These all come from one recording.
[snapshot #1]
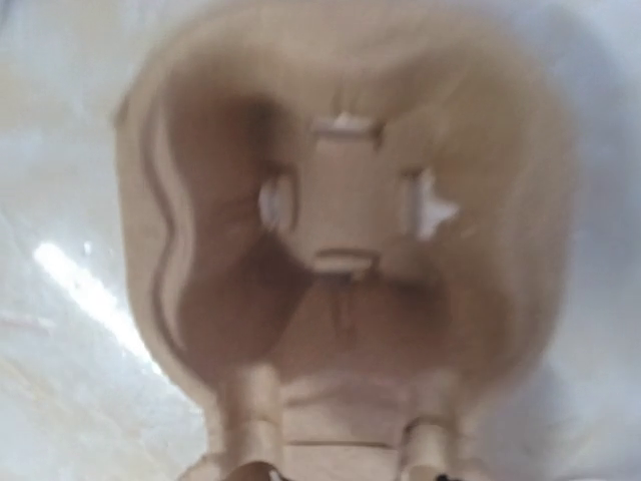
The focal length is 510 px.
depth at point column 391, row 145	0.148 m.
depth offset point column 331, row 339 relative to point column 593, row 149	-0.025 m.
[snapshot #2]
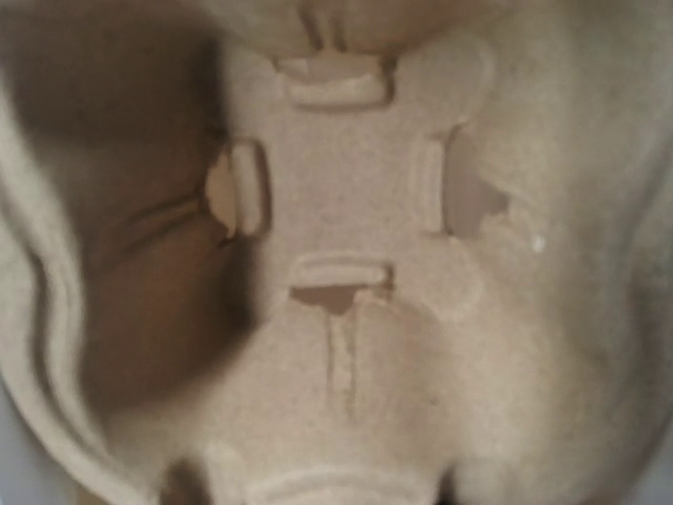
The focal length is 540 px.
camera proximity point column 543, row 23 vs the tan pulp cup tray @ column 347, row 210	Point column 543, row 23.
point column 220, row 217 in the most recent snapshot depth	0.106 m.
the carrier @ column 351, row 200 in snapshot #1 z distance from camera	0.153 m.
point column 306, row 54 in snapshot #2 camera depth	0.098 m.
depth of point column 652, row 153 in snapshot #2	0.067 m.
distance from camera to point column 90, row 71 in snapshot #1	0.149 m.
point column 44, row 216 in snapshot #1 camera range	0.159 m.
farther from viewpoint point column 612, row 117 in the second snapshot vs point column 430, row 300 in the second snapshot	Point column 430, row 300 in the second snapshot.
